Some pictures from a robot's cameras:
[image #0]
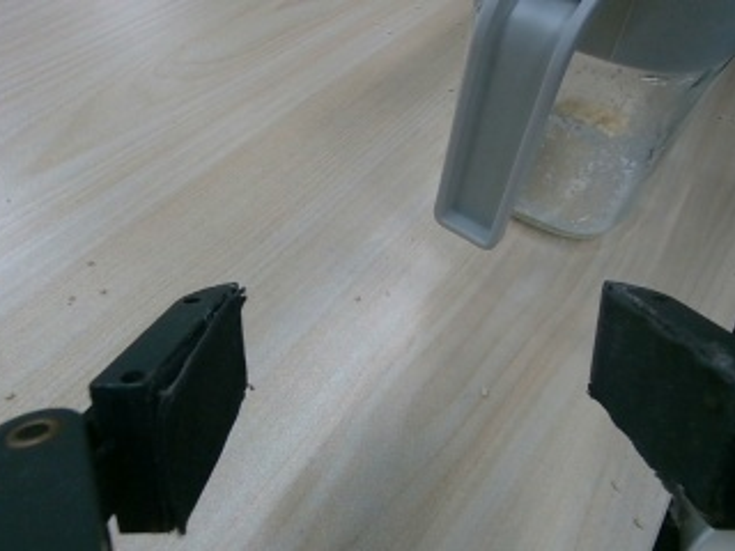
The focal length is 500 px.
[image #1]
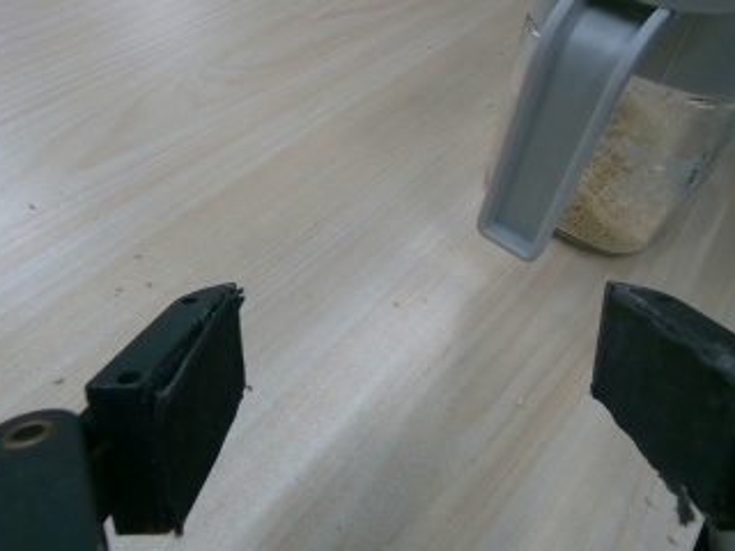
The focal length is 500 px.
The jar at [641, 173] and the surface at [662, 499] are 9.5 centimetres apart.
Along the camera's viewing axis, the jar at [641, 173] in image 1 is 15.2 centimetres out.
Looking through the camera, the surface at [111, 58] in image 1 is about 25.5 centimetres away.
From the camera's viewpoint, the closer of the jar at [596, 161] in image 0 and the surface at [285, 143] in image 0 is the jar at [596, 161] in image 0.
